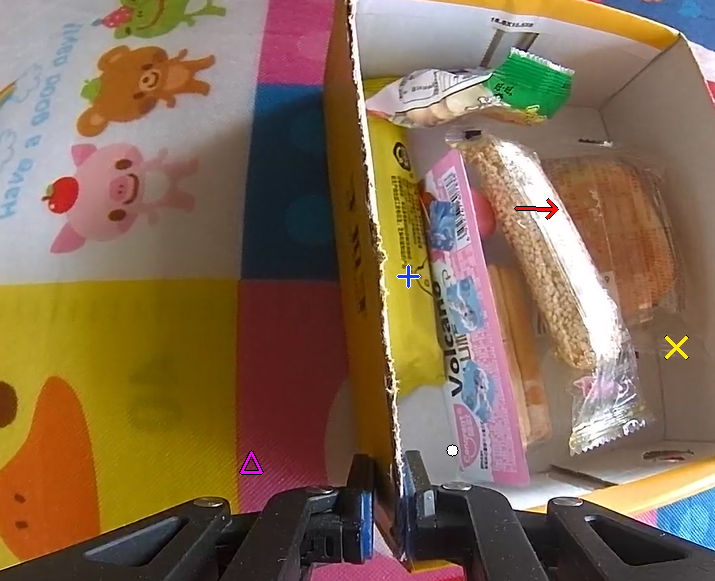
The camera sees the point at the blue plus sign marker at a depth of 18.5 centimeters.
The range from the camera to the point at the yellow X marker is 18.9 centimeters.
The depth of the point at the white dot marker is 17.8 centimeters.
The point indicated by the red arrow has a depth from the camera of 17.1 centimeters.
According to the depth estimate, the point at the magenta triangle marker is 18.2 centimeters from the camera.
